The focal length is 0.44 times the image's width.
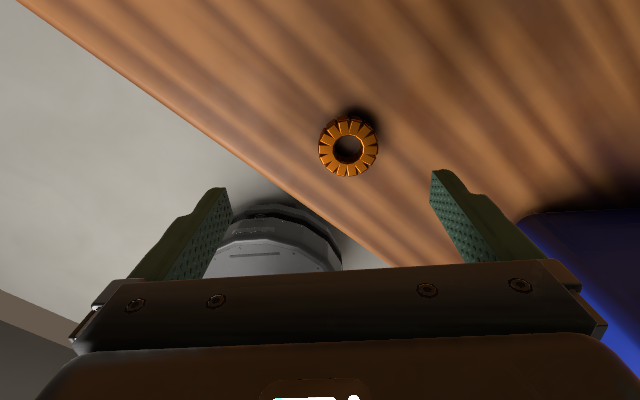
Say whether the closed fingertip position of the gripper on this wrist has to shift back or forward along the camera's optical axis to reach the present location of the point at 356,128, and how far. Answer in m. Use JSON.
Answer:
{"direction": "forward", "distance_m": 0.023}

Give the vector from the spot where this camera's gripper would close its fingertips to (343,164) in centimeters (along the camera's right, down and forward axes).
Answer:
(1.2, -2.1, 3.5)

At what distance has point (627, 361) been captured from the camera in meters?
0.142

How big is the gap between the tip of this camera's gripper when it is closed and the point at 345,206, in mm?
68

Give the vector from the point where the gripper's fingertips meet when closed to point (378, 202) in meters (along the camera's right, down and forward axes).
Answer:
(0.041, 0.005, 0.063)

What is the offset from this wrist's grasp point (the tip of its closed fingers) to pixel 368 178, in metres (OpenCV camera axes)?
(0.031, -0.013, 0.053)

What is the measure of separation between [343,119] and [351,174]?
38mm

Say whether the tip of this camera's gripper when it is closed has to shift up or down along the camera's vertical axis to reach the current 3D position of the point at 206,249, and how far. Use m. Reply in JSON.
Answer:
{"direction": "down", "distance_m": 0.026}

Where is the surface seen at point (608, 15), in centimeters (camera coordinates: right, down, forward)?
(16.1, -10.3, 16.4)

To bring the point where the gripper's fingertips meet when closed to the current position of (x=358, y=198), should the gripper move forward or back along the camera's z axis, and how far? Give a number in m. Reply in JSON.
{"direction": "forward", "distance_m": 0.062}

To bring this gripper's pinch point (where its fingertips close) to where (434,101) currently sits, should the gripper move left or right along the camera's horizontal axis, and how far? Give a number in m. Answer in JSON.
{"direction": "right", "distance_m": 0.069}

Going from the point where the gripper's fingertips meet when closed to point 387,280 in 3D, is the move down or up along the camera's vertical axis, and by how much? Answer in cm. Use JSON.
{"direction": "down", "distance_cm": 2.3}

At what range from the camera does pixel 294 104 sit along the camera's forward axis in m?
0.192

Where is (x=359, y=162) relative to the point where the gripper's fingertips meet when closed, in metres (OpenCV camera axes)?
(0.022, -0.022, 0.034)

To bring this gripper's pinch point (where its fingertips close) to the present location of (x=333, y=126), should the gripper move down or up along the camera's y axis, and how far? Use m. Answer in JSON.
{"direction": "up", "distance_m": 0.044}

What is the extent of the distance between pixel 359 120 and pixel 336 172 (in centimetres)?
3.8

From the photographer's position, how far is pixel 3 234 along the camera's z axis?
125.6 cm

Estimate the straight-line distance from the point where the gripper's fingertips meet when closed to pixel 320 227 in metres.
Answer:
0.933

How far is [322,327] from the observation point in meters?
0.062

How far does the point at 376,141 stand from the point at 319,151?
38 millimetres
